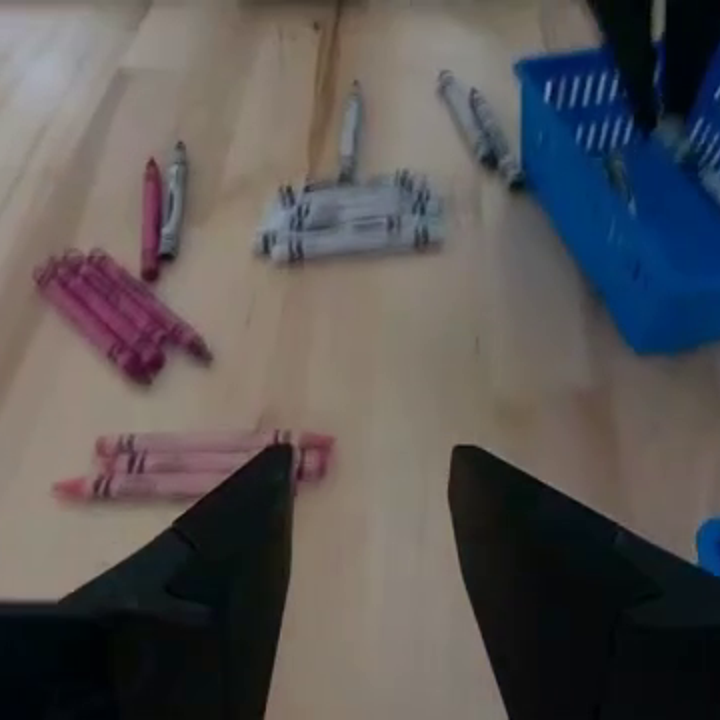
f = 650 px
Given the gripper's current pointing direction, how far ahead of the fingertips is the grey crayon @ (175, 193), in centimetres?
=> Around 25.4 cm to go.
left/right + up/down from the tool axis to the grey crayon @ (175, 193)
[centimetres]
=> Shift it 8.6 cm left and 2.5 cm up.
